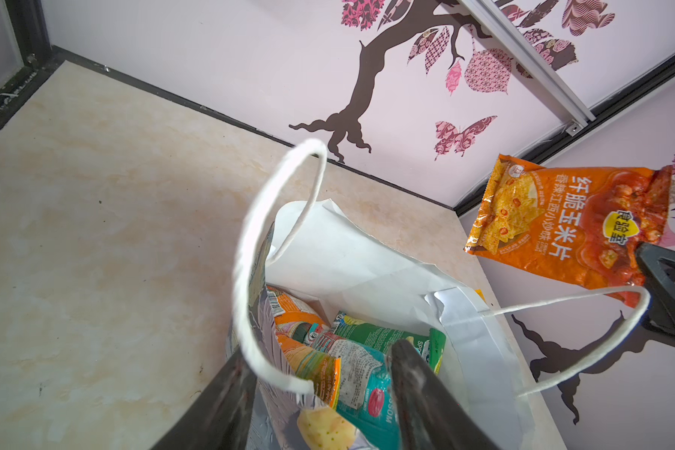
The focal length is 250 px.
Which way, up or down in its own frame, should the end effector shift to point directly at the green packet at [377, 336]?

down

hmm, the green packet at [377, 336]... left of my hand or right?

right

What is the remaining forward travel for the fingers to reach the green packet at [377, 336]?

0.135 meters

